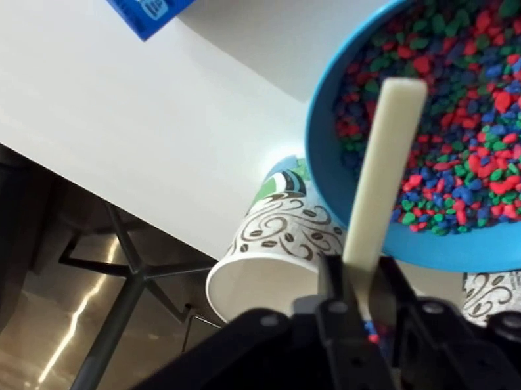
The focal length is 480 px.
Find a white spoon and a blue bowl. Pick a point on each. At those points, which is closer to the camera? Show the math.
White spoon: pixel (385, 177), depth ≈ 13.8 cm
Blue bowl: pixel (474, 252), depth ≈ 29.7 cm
Depths: 13.8 < 29.7
Closer: white spoon
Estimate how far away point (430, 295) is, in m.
0.409
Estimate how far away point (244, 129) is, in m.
0.334
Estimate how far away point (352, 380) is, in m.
0.092
